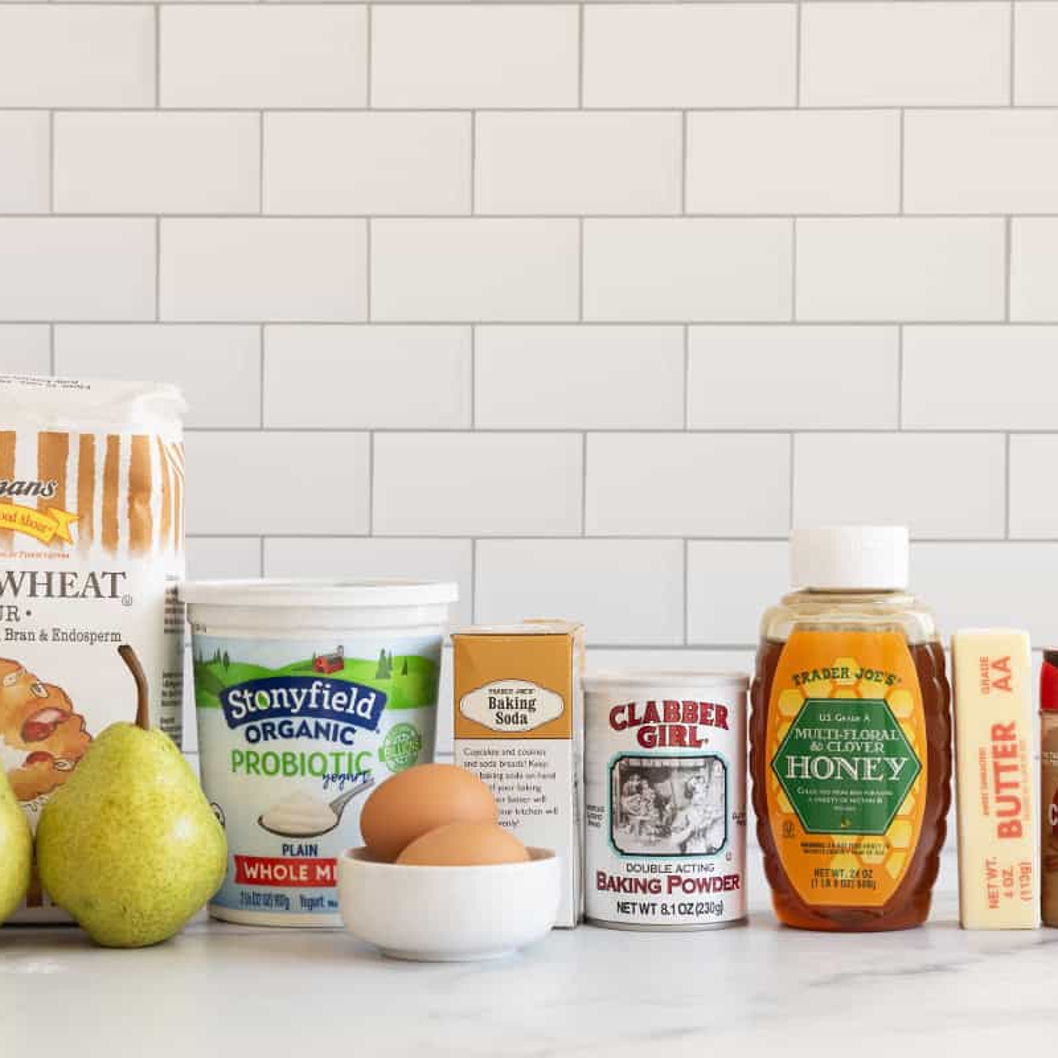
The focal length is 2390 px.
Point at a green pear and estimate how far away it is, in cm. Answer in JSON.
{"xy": [130, 836], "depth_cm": 92.5}
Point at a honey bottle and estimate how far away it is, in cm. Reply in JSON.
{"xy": [851, 737], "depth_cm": 96.9}
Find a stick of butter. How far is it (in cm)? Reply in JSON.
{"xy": [995, 780], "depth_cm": 97.8}
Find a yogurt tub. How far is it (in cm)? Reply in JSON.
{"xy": [306, 724], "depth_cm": 97.7}
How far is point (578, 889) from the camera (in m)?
0.989
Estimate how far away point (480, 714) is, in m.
0.979
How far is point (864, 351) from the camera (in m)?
1.213
